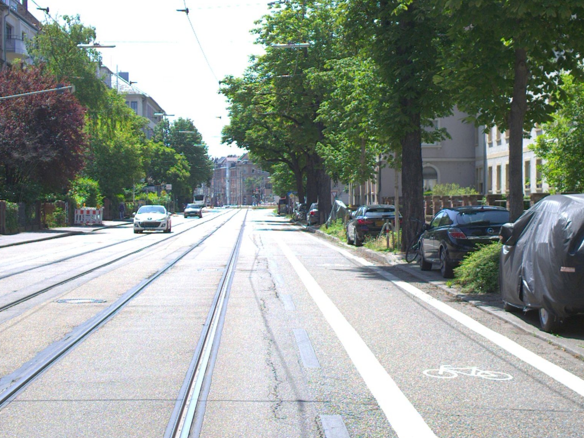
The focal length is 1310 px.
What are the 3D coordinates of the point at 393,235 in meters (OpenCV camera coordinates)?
(3.29, 0.53, 42.33)

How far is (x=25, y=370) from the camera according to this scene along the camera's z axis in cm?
1189

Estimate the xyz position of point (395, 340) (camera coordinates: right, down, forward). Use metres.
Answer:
(1.18, 1.38, 14.94)

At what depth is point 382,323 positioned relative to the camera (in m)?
17.2

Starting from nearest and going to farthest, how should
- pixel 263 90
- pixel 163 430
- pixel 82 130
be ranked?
1. pixel 163 430
2. pixel 82 130
3. pixel 263 90

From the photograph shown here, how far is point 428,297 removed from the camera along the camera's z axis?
22018mm

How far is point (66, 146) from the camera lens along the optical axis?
67961mm

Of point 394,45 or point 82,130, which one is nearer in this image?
point 394,45

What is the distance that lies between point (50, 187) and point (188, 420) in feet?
196

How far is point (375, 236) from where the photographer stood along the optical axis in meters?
41.0

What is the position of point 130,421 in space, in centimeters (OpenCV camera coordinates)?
(-114, 142, 921)

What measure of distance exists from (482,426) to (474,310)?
34.4 feet

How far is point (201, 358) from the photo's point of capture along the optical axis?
42.3 feet

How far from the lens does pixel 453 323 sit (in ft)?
57.2

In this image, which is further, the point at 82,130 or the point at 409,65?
the point at 82,130

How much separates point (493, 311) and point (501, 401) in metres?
8.95

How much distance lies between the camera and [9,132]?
67577 millimetres

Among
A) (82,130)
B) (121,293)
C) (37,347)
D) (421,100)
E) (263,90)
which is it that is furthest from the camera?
(263,90)

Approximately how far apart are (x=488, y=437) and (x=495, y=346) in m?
5.91

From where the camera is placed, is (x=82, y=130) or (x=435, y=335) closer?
(x=435, y=335)

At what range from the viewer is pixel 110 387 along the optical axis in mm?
10794

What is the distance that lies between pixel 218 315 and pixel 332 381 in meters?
6.82

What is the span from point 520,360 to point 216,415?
198 inches
